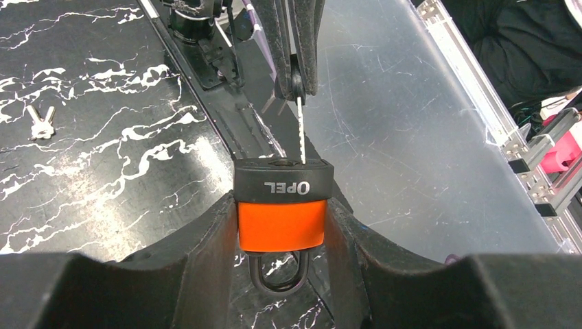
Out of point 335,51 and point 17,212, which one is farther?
point 335,51

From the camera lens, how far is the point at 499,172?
0.61 metres

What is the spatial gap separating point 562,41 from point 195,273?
103.9 cm

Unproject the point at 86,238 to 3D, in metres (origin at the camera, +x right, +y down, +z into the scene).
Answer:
(-0.237, 0.084, 0.350)

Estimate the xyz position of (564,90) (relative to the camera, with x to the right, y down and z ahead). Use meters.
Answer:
(0.767, -0.213, 0.806)

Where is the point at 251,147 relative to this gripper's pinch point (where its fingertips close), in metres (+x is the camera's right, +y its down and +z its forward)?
(-0.048, -0.048, 0.293)

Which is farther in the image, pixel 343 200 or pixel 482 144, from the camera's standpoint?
pixel 482 144

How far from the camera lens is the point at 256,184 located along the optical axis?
0.13 meters

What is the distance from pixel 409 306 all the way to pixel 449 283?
0.049 ft

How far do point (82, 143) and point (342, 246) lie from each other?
38.9 centimetres

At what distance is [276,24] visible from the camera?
11.8 centimetres

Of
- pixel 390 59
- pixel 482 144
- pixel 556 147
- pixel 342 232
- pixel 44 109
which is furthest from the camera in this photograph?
pixel 556 147

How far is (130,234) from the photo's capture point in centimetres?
36.6

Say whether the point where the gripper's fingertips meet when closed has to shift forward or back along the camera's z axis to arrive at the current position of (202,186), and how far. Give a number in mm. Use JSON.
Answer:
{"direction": "forward", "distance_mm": 257}

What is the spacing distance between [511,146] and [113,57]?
0.77m

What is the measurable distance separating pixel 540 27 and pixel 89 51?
3.329ft

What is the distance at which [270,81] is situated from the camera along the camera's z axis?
18.66 inches

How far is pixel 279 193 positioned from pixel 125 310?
0.08 meters

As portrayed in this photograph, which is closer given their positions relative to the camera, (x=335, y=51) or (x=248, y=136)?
(x=248, y=136)

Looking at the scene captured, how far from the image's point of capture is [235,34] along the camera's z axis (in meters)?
0.47

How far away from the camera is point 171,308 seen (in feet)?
0.20

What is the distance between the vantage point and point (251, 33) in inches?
18.93

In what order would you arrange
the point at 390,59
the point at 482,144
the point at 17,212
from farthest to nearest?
the point at 482,144
the point at 390,59
the point at 17,212

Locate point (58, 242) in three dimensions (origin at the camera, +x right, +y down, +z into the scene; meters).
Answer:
(-0.263, 0.088, 0.340)

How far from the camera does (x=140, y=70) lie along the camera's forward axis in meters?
0.41

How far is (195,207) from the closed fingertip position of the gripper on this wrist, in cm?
27.8

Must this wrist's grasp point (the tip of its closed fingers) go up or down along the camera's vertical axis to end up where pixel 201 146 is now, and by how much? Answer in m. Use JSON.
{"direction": "up", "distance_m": 0.047}
